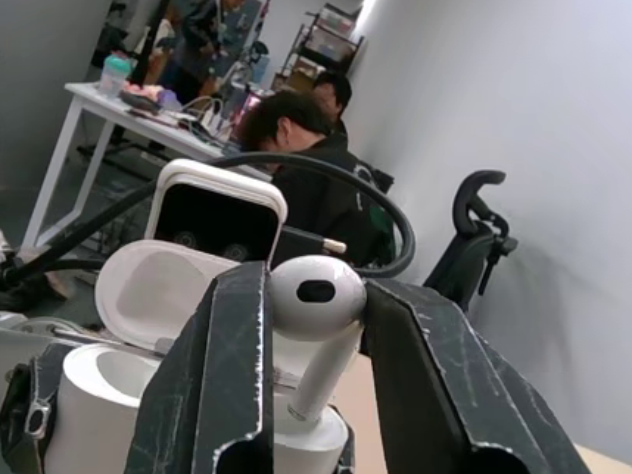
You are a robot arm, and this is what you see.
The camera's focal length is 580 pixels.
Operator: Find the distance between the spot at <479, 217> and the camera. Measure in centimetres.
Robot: It's roughly 141.3 centimetres from the lens.
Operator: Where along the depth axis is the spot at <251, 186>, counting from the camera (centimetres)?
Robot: Estimated at 19.2 centimetres.
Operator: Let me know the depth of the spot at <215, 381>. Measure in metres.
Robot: I'd say 0.063 metres.
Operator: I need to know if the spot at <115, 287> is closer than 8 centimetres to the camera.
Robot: nope
